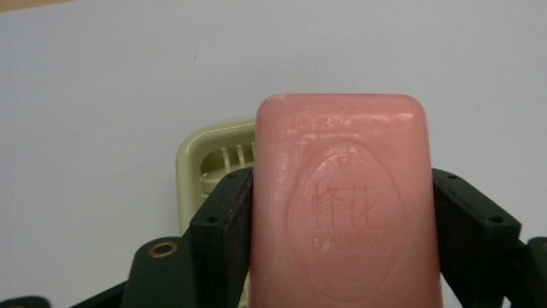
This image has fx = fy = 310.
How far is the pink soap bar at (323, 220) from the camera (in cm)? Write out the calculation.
Real size ~ 4.8 cm
Endpoints: (254, 220), (434, 220)
Apparent size = 434 - 254 = 180 px
Depth = focal length * real size / apparent size = 310 * 4.8 / 180 = 8.3 cm
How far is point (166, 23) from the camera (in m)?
0.248
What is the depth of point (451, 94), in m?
0.227
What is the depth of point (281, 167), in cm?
8.4
